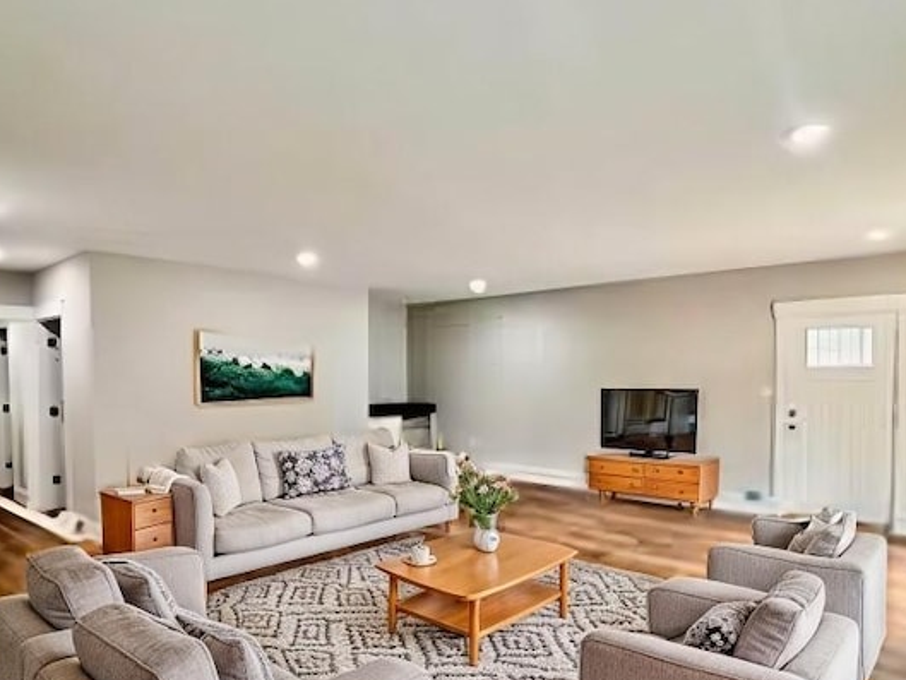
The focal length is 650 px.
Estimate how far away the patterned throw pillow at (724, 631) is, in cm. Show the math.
Edges: (682, 642), (758, 602)
Real size ≈ 27.7 cm
Size in the image = sqrt((758 - 682)^2 + (642 - 602)^2) = 86 px
Depth = focal length * real size / size in the image = 650 * 27.7 / 86 = 209.4 cm
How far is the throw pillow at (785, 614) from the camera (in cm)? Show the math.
Edges: (816, 575), (754, 663)
Real size ≈ 32.3 cm
Size in the image = sqrt((816 - 754)^2 + (663 - 575)^2) = 108 px
Depth = focal length * real size / size in the image = 650 * 32.3 / 108 = 194.4 cm
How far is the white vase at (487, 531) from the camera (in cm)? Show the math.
Edges: (487, 515), (487, 553)
Real size ≈ 23.5 cm
Size in the image = 553 - 515 = 38 px
Depth = focal length * real size / size in the image = 650 * 23.5 / 38 = 402.0 cm
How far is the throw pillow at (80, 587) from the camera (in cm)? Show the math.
Edges: (29, 604), (107, 566)
Real size ≈ 28.0 cm
Size in the image = sqrt((107 - 29)^2 + (604 - 566)^2) = 87 px
Depth = focal length * real size / size in the image = 650 * 28.0 / 87 = 209.2 cm
